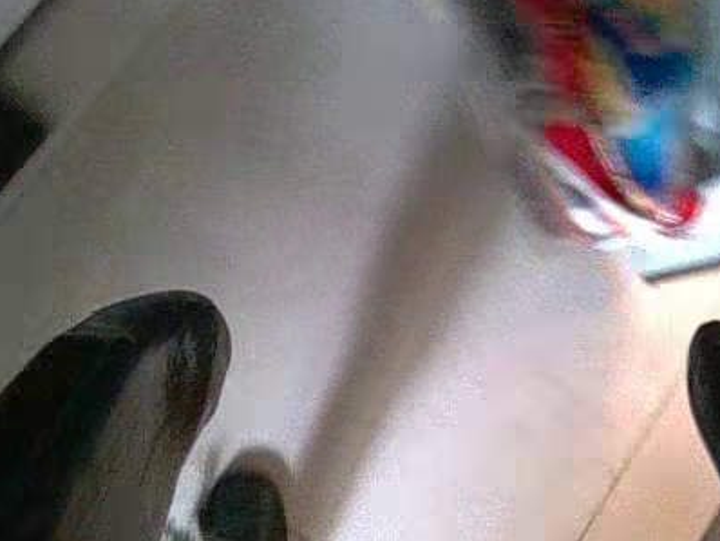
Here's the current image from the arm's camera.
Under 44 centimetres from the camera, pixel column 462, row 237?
no

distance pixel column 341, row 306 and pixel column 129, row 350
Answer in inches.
I'd say 22.5 inches.

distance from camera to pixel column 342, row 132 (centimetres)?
The depth is 65.4 centimetres.

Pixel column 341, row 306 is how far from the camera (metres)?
Around 0.648 metres.

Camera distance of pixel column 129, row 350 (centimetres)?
Estimated at 7.6 centimetres.

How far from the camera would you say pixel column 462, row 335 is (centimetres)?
I'd say 65.4 centimetres.

